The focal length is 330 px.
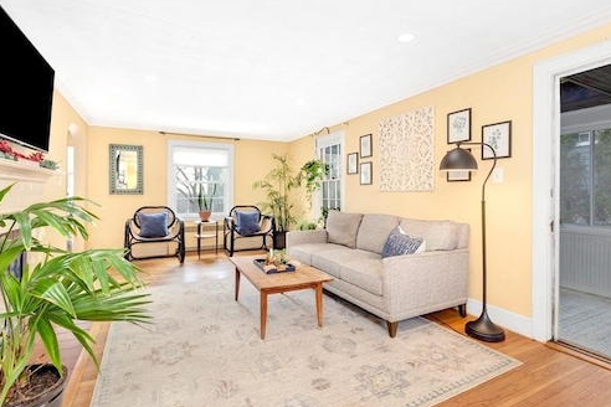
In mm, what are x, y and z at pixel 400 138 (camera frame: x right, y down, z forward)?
(1179, -809, 3945)

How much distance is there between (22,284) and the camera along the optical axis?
3.49 feet

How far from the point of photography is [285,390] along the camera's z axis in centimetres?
197

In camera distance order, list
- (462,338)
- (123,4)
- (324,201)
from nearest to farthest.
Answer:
(123,4)
(462,338)
(324,201)

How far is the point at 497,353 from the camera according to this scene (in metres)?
2.34

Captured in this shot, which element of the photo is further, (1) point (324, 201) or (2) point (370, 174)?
(1) point (324, 201)

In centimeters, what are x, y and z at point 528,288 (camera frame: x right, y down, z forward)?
(181, 68, 260)

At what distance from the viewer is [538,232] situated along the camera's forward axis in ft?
8.25

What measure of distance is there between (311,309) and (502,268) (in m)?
1.78

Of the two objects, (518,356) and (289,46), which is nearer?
(518,356)

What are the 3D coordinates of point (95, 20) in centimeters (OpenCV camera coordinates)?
(-150, -132, 238)

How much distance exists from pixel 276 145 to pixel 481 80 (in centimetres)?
482

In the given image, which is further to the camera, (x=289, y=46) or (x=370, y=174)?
(x=370, y=174)

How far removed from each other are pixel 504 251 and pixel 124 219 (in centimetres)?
591

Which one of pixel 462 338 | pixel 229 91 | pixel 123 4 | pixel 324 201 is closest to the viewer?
pixel 123 4

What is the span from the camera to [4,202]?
7.14 feet

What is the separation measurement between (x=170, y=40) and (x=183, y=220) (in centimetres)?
423

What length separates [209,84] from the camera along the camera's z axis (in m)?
3.76

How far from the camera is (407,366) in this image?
7.17ft

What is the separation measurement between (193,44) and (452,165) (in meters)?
2.36

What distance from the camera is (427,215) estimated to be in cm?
357

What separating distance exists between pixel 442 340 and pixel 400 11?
2446 mm

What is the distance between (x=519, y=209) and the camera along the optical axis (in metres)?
2.65
